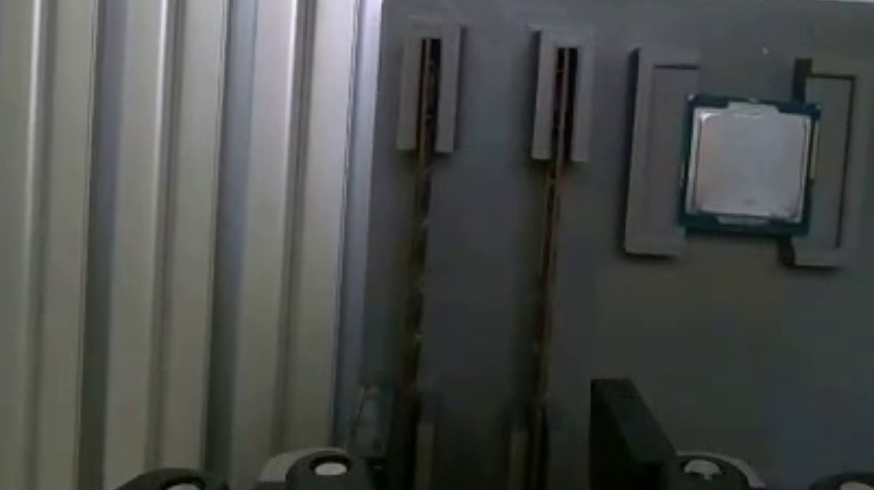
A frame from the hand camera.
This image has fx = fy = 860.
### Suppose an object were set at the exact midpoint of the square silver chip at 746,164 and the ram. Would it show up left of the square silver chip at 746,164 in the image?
yes

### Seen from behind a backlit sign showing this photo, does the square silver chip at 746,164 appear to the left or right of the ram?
left

